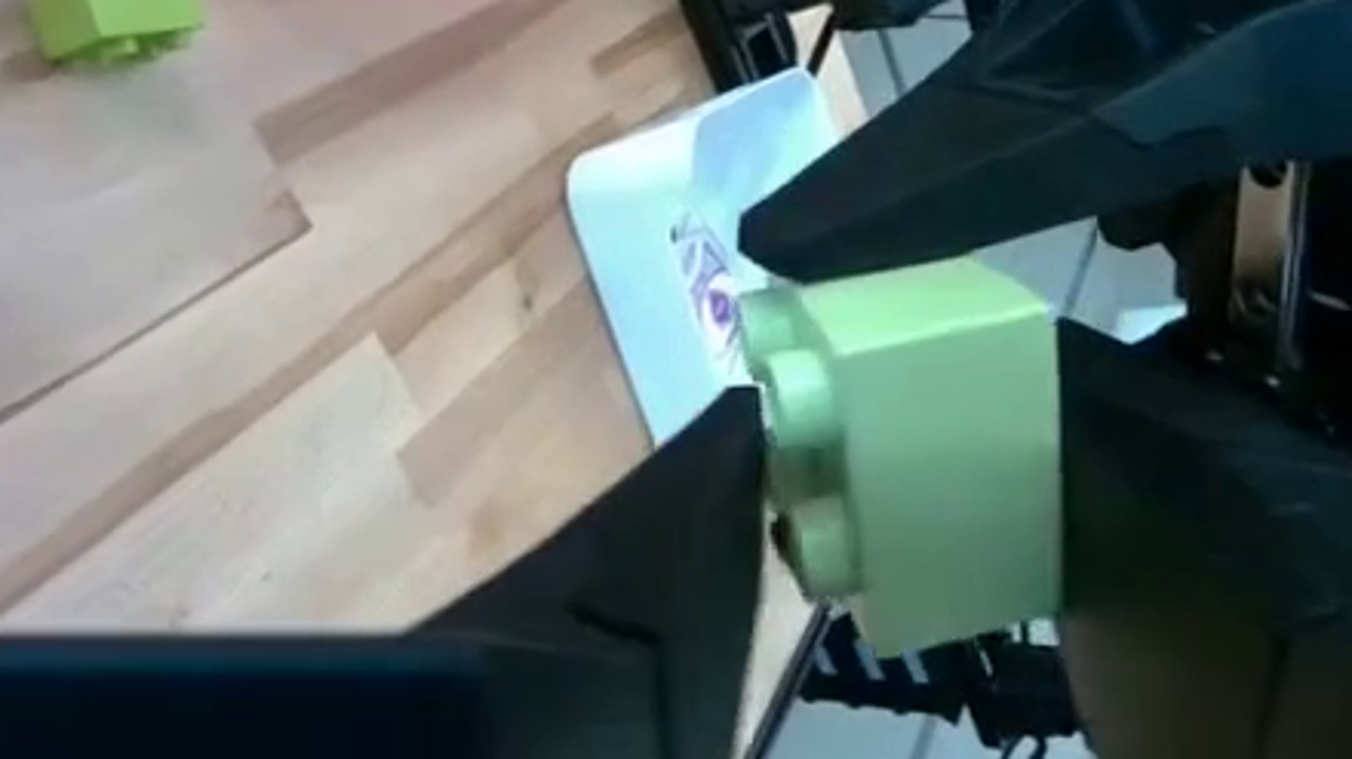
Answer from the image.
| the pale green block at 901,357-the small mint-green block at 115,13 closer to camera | The pale green block. |
